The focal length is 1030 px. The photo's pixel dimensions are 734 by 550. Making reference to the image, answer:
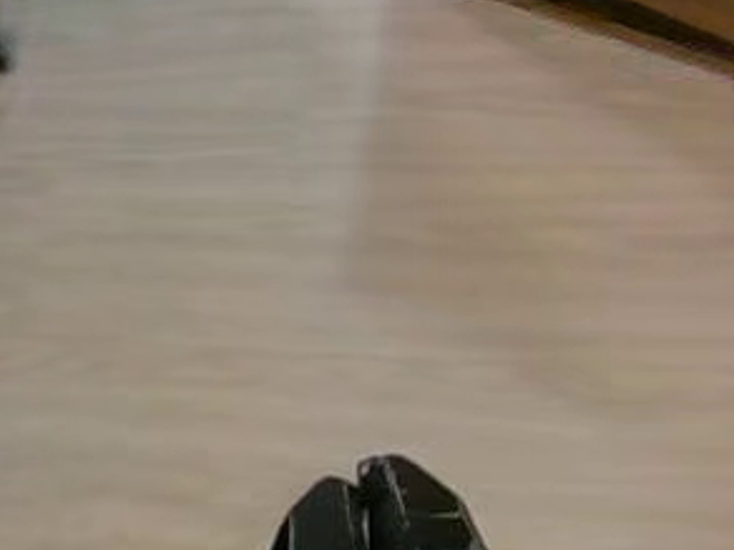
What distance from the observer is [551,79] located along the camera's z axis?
954mm

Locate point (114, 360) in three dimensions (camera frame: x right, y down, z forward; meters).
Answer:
(-0.213, 0.072, 0.851)

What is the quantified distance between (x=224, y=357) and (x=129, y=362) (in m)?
0.082

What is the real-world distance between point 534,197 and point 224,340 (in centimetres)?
28.8

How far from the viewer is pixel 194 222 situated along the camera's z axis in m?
0.908

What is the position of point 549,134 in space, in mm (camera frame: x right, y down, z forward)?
(156, -119, 923)

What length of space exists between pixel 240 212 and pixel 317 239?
7.7cm

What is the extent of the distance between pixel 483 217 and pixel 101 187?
34.5cm

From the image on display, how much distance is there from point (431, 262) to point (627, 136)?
0.207 meters

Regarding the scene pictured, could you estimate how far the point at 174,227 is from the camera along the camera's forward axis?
90.7 cm

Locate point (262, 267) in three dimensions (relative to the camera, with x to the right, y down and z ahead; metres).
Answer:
(-0.090, -0.005, 0.880)

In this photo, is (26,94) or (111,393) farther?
(26,94)

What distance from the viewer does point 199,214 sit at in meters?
0.912

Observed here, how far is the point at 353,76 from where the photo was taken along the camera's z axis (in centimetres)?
97.3

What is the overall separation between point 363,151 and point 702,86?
300mm

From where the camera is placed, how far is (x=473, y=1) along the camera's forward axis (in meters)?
1.006

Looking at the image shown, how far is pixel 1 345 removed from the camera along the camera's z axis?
86.7cm

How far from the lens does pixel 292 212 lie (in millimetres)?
904

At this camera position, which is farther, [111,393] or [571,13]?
[571,13]

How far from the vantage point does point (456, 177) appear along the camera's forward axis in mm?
909
